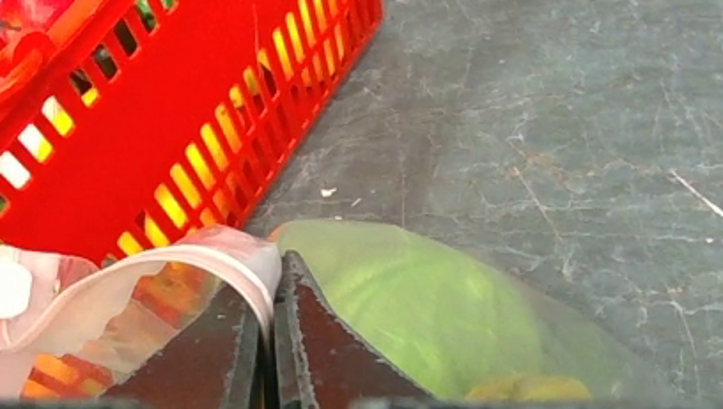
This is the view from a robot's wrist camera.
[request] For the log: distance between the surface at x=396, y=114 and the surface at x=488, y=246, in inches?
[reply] 5.0 in
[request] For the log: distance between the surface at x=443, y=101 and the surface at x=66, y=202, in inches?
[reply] 11.1 in
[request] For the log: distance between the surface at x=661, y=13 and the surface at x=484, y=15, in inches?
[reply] 4.7 in
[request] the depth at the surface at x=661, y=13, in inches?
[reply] 21.3 in
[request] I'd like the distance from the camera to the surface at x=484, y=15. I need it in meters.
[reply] 0.577 m
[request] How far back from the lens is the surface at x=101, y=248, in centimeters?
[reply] 38.2 cm
